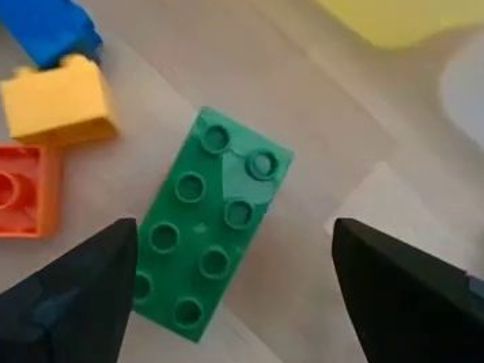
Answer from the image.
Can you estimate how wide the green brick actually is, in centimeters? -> 3.1 centimeters
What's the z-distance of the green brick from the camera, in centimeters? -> 13.2 centimeters
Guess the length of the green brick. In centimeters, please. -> 6.4 centimeters
